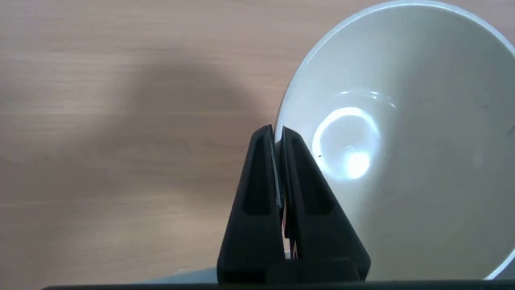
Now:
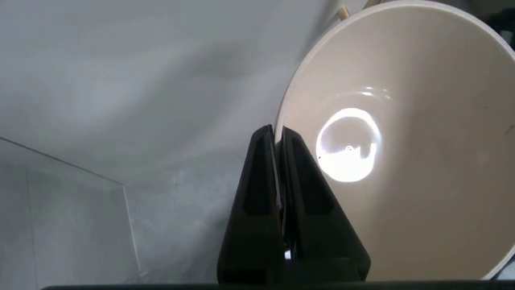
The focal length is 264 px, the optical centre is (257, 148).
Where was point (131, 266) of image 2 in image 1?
out of view
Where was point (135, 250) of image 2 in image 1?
out of view
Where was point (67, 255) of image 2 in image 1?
out of view
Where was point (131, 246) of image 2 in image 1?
out of view
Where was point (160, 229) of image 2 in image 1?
out of view
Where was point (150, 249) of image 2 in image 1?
out of view
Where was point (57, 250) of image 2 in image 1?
out of view
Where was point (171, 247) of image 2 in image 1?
out of view
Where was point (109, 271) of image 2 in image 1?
out of view
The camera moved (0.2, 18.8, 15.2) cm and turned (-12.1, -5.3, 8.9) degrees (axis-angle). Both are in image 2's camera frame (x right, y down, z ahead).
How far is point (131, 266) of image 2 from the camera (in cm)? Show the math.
Match in image 1: out of view, so can't triangulate
Depth ≈ 61.6 cm
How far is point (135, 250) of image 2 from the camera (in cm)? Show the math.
Match in image 1: out of view, so can't triangulate
Depth ≈ 65.3 cm
